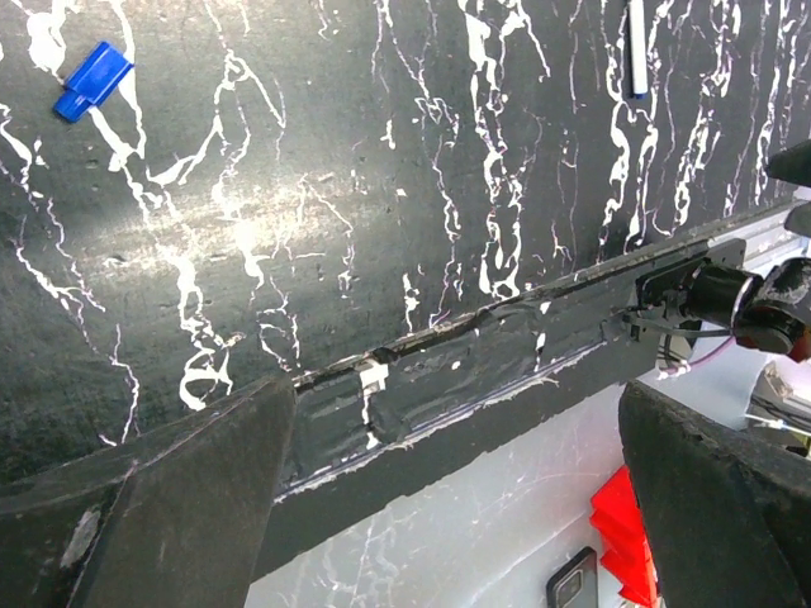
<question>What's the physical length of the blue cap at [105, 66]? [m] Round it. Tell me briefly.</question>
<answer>It's 0.03 m long.</answer>
